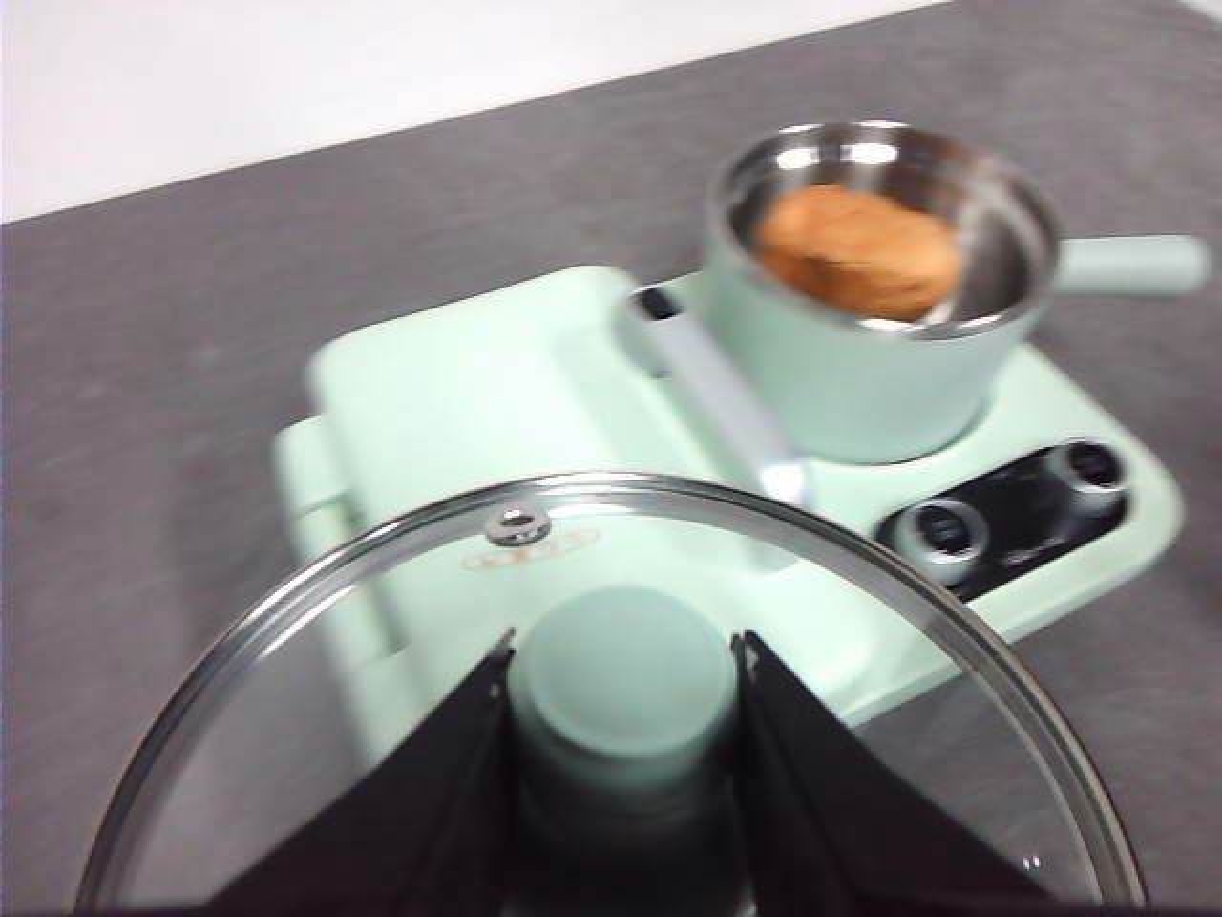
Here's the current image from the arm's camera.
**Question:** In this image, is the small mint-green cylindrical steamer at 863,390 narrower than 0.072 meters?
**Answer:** No.

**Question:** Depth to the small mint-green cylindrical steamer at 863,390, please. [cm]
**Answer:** About 37.5 centimeters.

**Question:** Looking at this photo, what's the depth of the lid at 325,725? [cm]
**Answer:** About 16.6 centimeters.

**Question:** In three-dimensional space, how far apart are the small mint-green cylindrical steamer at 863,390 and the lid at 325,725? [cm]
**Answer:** About 27.5 centimeters.

